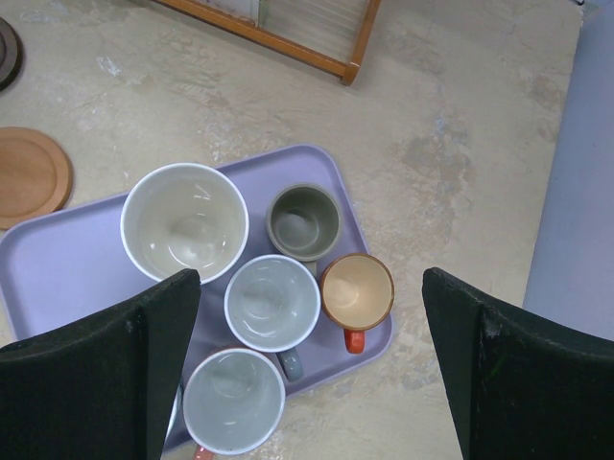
[request] How far are the pincers' tips from the tan coaster near x=35, y=167? Give it in centimetres.
[reply] The gap from the gripper tips to the tan coaster near x=35, y=167 is around 30.7 cm.
[request] how much further does the gripper need to advance to be level with the lavender tray near x=67, y=268
Give it in centimetres.
[reply] Along the gripper's pointing direction, the lavender tray near x=67, y=268 lies ahead of the fingertips by 9.7 cm.
[request] How far sideways must you move the gripper to be aligned with the lavender tray near x=67, y=268? Give it in centimetres.
[reply] In the left-right direction, the lavender tray near x=67, y=268 is displaced from the claw by 21.0 cm to the left.
